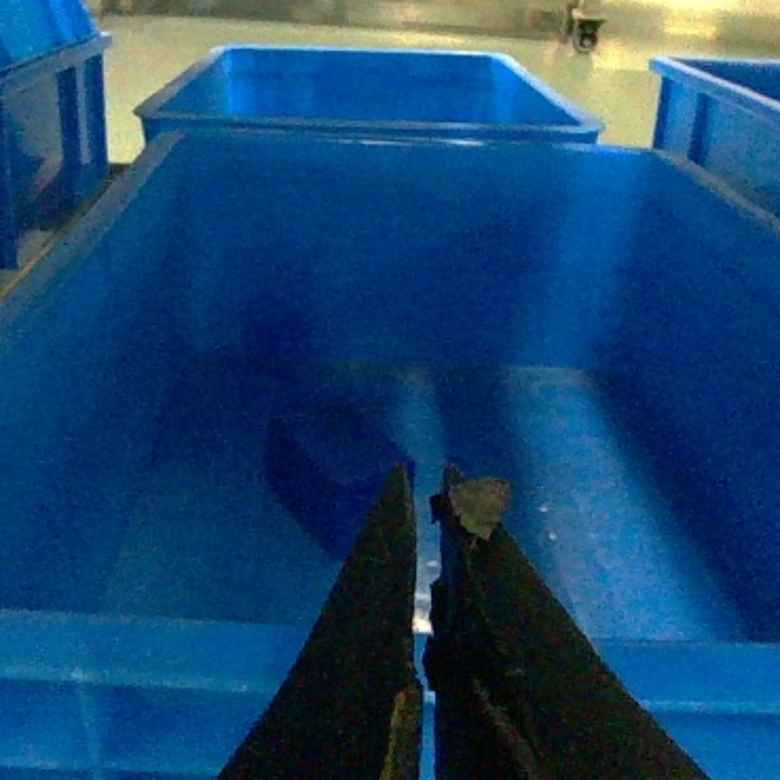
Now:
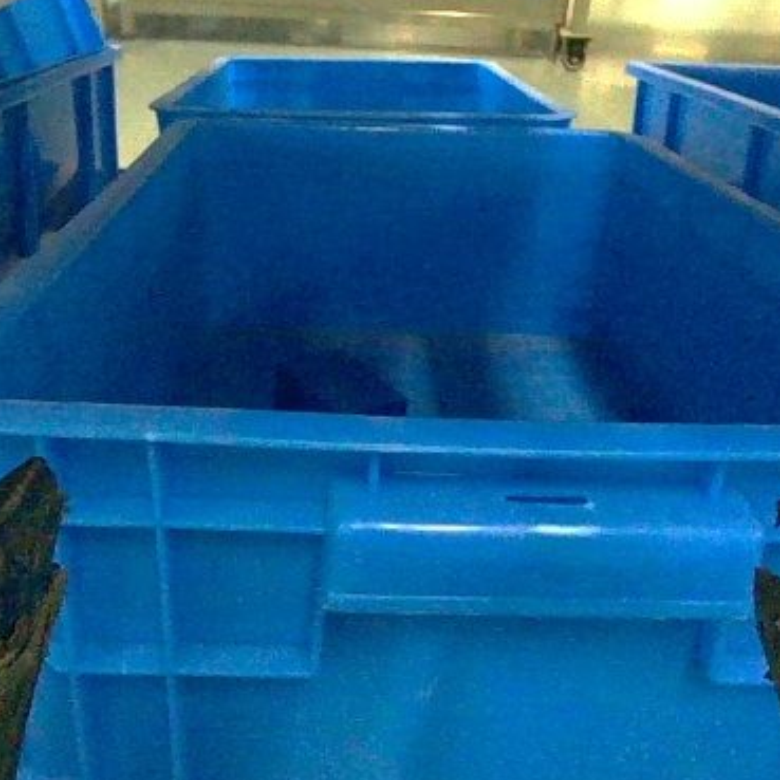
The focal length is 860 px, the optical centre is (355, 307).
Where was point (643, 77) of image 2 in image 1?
[668, 74]
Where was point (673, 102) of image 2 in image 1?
[700, 103]
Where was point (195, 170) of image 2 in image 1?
[182, 186]
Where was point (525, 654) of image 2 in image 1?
out of view
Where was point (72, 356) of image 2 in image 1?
[18, 455]
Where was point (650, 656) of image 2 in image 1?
out of view
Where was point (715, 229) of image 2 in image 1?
[771, 277]
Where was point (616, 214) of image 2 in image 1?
[647, 241]
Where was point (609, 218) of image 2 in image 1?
[640, 245]
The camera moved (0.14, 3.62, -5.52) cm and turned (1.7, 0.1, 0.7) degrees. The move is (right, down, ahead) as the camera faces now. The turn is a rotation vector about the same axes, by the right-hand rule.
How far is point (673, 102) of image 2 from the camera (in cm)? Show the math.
Match in image 1: (700, 103)
Lens distortion: small
With the camera's turn undone = (700, 103) rotated by (-1.7, -0.1, -0.7) degrees = (694, 126)
Disparity in y = 126 - 102 = 24 px
Pixels from centre = 126 - 307 = -181 px
Depth = (focal length * move down - pixels from centre * move ahead) / disparity = (860 * 3.62 - (-181) * (-5.52)) / 24 = (3113.2 - 999.12) / 24 = 2114.08 / 24 = 88.1 cm
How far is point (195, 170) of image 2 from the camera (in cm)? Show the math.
Match in image 1: (182, 186)
Lens distortion: small
With the camera's turn undone = (182, 186) rotated by (-1.7, -0.1, -0.7) degrees = (180, 214)
Disparity in y = 214 - 170 = 44 px
Pixels from centre = 214 - 307 = -93 px
Depth = (focal length * move down - pixels from centre * move ahead) / disparity = (860 * 3.62 - (-93) * (-5.52)) / 44 = (3113.2 - 513.36) / 44 = 2599.84 / 44 = 59.1 cm
